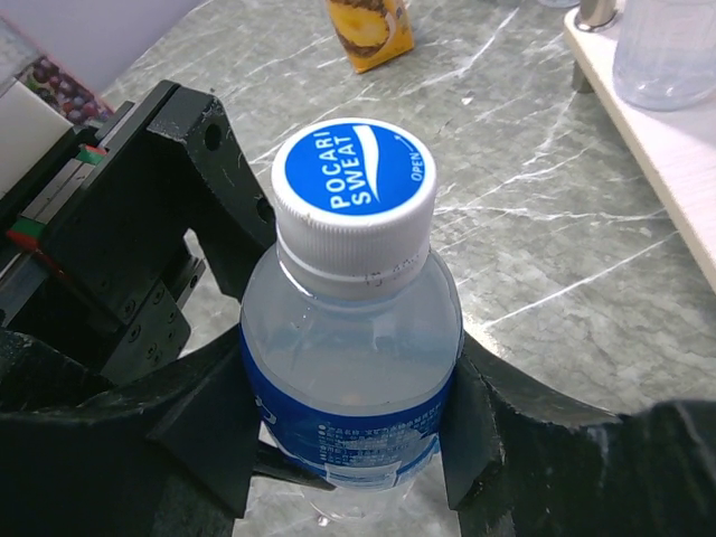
Q: what depth is the pineapple carton at (374, 30) at
Roughly is fine.
A: 443 millimeters.
Q: Is the tool tip left of the pineapple carton at (374, 30)? Reply YES or NO.
A: YES.
Q: How much left-right adjustment before the fingers are lined up with the white cap at (354, 181)? Roughly is fine.
A: Right by 3 millimeters.
